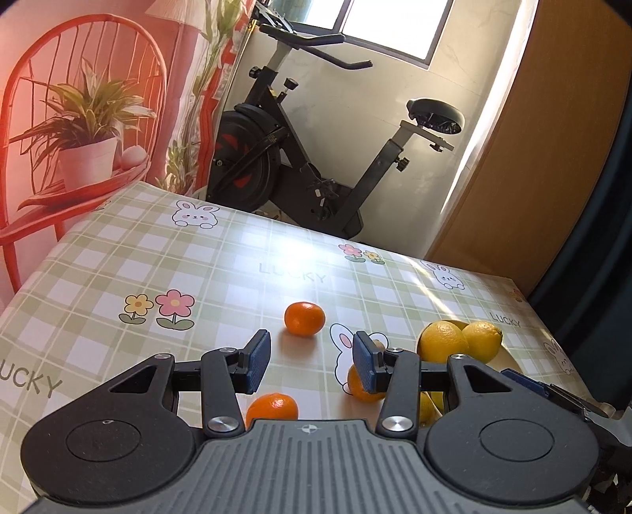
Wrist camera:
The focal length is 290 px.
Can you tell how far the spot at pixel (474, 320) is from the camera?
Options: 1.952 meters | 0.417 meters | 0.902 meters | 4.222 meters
0.417 meters
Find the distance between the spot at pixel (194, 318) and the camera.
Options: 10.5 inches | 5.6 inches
10.5 inches
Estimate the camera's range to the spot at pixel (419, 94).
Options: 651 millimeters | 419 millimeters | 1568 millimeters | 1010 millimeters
1010 millimeters
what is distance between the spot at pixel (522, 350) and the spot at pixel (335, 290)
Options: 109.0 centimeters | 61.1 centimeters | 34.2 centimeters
34.2 centimeters
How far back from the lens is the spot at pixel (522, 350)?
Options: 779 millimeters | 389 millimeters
389 millimeters
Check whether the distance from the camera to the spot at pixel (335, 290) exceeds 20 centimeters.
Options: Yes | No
Yes
